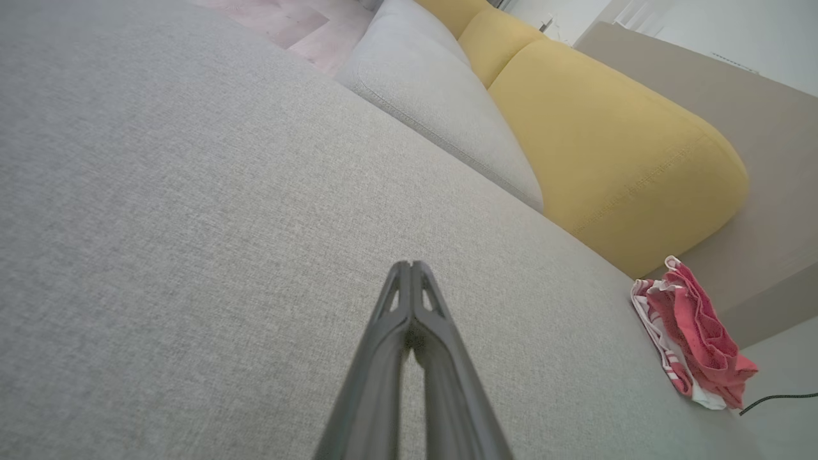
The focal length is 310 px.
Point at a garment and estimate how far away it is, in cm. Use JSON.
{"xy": [693, 335], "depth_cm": 36.8}
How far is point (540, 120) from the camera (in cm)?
102.3
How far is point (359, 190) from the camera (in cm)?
25.6
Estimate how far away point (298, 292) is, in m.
0.174
